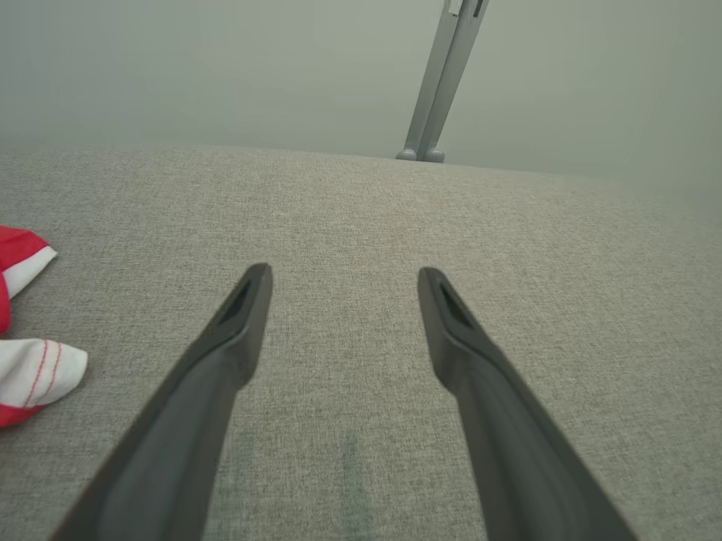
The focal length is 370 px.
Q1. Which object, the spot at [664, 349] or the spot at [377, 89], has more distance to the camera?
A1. The spot at [377, 89].

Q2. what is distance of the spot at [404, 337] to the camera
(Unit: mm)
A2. 205mm.

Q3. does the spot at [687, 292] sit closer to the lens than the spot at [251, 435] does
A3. No.

